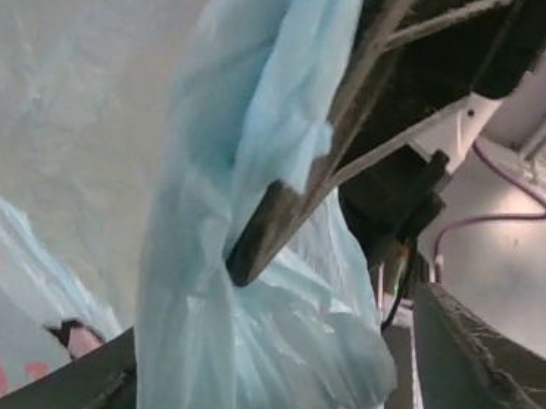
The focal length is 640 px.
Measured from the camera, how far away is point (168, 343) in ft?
0.273

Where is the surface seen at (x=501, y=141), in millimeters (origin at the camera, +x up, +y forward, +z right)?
(82, 817, 301)

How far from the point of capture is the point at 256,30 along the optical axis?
0.073 meters

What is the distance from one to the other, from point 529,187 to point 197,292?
770 mm

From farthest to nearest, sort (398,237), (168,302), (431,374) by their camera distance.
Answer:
(398,237)
(431,374)
(168,302)

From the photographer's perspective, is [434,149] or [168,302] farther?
[434,149]

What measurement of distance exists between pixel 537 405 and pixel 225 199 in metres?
0.046

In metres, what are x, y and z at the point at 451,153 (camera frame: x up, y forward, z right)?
(0.037, 0.460, 0.132)

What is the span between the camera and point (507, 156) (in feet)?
2.637

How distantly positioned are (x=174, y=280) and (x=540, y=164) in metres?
0.839

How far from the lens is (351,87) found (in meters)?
0.086

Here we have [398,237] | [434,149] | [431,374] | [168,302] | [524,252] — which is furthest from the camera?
[524,252]

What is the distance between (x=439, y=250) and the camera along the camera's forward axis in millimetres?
635

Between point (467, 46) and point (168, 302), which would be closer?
point (168, 302)

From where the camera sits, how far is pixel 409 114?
0.392 ft

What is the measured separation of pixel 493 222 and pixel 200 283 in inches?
26.59

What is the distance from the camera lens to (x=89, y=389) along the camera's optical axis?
0.086m

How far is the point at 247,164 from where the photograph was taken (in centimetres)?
7.4

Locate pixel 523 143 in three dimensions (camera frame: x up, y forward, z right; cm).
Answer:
(8.0, 81.1, 32.9)

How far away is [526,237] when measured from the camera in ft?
2.319

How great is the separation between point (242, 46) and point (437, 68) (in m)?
0.065

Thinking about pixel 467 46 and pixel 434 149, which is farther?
pixel 434 149

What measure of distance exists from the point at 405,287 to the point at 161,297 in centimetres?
51.9
